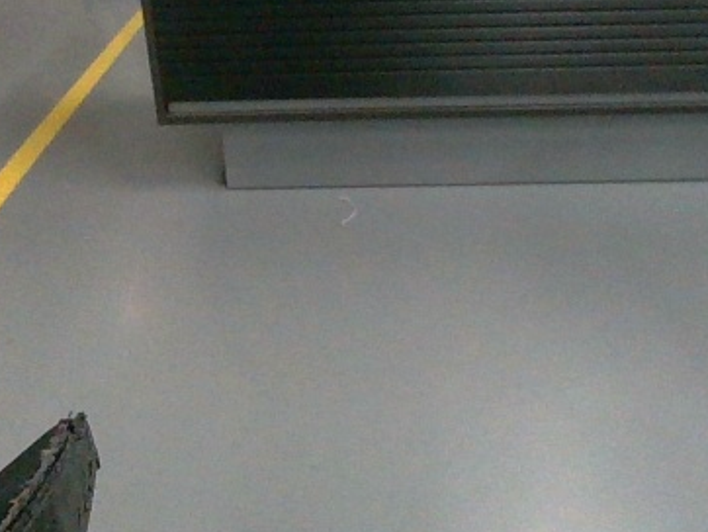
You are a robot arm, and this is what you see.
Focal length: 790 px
Prompt: What depth does the camera see pixel column 417, row 47 at?
Response: 4ft

Prompt: Tell me the distance from the camera to pixel column 667, row 69.
A) 28ft
B) 8ft
C) 15ft
D) 4ft
Response: D) 4ft

Prompt: If you measured from the camera, would pixel column 0, row 159 or pixel column 243, row 92 be closer?
A) pixel column 0, row 159
B) pixel column 243, row 92
Response: B) pixel column 243, row 92

Prompt: please estimate depth for pixel column 255, row 14
A) 4ft
B) 2ft
Response: A) 4ft

Prompt: Need depth of pixel column 319, row 104 from the camera.
A) 9ft
B) 4ft
C) 19ft
Response: B) 4ft

Prompt: Under 8.6ft from the camera, pixel column 247, row 38?
A) Yes
B) No
Response: A) Yes

Prompt: how far away is pixel column 417, row 47 from pixel column 243, row 92
Response: 1ft

